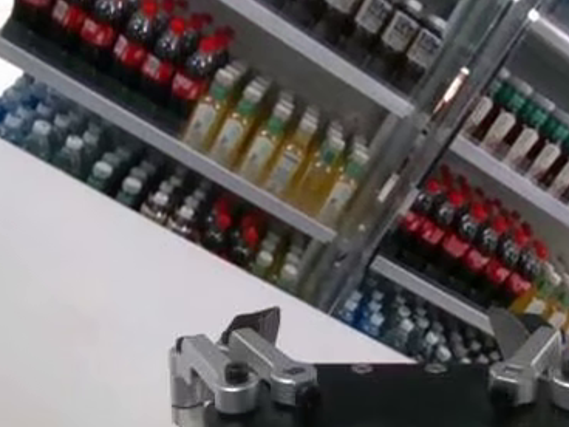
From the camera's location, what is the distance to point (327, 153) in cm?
121.5

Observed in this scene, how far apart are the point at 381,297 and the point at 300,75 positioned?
670 mm

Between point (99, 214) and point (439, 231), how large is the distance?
0.860 m

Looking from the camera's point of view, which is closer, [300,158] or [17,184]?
[17,184]

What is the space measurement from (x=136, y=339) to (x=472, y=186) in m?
1.253

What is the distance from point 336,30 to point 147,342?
88.0cm

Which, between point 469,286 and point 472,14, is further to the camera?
point 469,286

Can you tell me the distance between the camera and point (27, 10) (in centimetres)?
115.1

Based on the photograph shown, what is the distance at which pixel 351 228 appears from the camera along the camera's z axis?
1.192 metres

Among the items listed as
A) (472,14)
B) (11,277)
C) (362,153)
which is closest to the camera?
(11,277)

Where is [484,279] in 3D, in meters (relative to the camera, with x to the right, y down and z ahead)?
(0.527, 0.174, 1.289)

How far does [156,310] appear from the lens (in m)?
0.558

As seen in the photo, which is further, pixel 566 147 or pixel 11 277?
pixel 566 147

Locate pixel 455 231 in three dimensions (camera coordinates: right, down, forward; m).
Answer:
(0.438, 0.046, 1.260)

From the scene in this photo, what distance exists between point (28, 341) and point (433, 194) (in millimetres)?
984

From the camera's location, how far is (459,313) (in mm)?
1295

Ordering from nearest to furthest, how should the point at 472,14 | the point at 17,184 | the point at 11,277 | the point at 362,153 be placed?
the point at 11,277
the point at 17,184
the point at 472,14
the point at 362,153

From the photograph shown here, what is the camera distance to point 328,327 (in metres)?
0.707

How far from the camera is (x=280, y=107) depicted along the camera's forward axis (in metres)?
1.196

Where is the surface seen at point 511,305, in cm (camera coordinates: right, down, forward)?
(61.5, 25.1, 132.1)

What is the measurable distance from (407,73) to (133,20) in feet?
2.038

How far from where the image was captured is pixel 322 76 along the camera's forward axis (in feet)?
4.718

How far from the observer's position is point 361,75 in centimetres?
112.5
